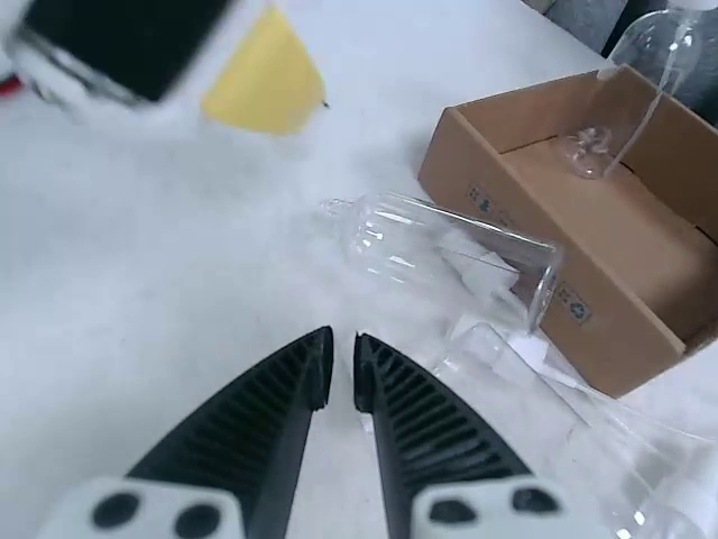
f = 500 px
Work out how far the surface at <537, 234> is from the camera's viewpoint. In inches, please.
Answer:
9.4 in
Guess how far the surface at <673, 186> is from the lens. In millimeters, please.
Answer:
322 mm
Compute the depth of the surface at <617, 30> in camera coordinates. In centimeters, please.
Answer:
42.8 cm
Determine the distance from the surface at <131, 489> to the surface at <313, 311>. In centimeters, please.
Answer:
17.1 cm
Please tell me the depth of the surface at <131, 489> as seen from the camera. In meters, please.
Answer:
0.074 m
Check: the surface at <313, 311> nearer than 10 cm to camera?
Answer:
Nope
